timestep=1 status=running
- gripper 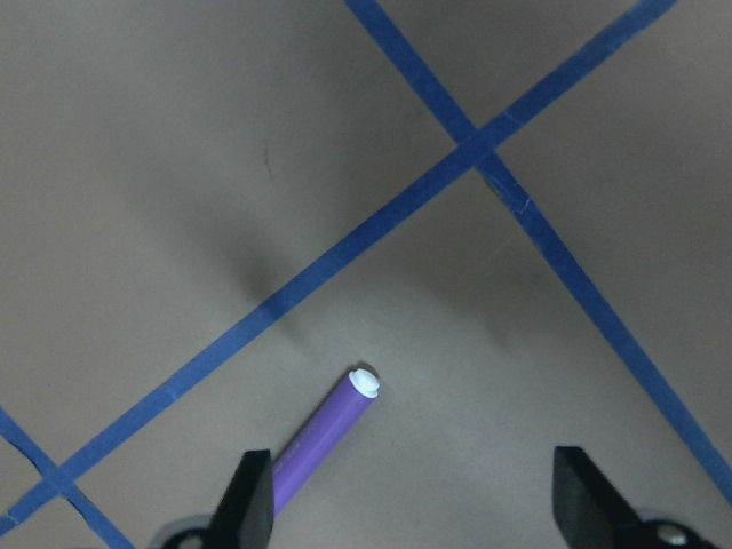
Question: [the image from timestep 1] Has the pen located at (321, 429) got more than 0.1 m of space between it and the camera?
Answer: Yes

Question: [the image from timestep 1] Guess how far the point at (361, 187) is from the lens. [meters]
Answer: 0.219 m

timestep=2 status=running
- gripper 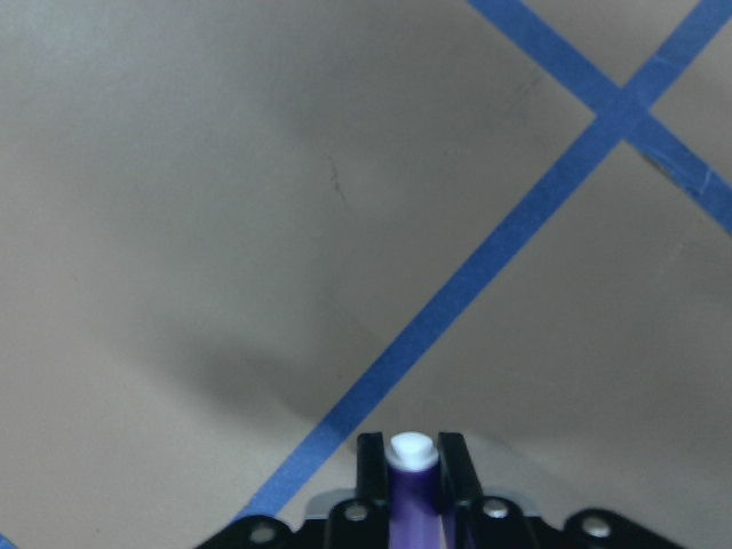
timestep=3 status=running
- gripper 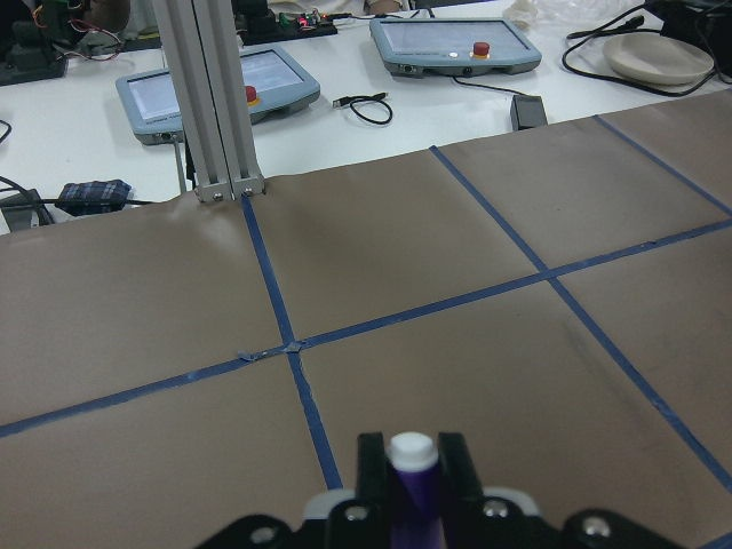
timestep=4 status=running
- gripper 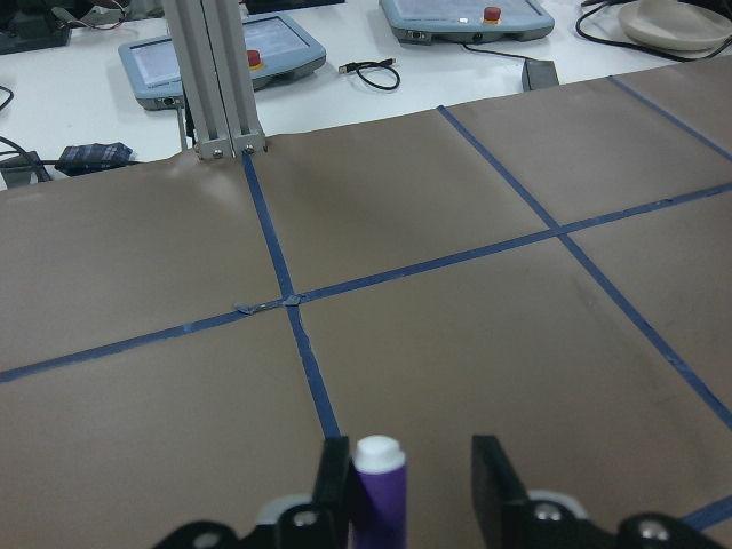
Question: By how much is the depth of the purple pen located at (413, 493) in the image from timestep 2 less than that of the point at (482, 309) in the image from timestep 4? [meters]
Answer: 0.281 m

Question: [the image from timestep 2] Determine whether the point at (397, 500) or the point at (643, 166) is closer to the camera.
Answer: The point at (397, 500)

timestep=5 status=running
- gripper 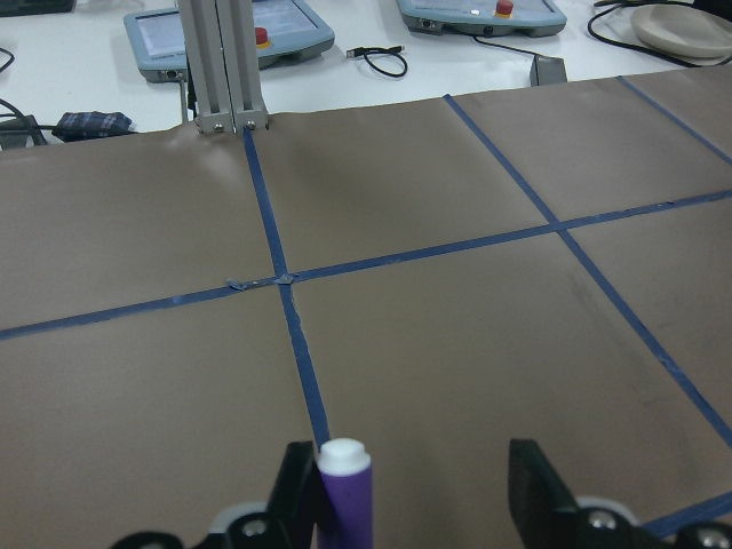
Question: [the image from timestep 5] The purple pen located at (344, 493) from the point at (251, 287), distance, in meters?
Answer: 0.271 m

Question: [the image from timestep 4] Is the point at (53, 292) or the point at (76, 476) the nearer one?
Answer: The point at (76, 476)

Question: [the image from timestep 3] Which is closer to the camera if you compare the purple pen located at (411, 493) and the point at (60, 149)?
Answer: The purple pen located at (411, 493)

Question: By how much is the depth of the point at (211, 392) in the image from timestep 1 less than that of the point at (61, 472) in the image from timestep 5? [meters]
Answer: 0.063 m

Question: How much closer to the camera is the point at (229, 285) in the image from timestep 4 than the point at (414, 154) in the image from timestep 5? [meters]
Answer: 0.106 m

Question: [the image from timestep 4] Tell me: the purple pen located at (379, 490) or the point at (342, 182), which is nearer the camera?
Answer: The purple pen located at (379, 490)

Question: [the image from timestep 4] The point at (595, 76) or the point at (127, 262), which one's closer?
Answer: The point at (127, 262)

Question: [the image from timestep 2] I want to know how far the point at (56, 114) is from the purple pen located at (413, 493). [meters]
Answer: 0.153 m

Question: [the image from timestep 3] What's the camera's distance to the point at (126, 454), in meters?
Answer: 0.361 m

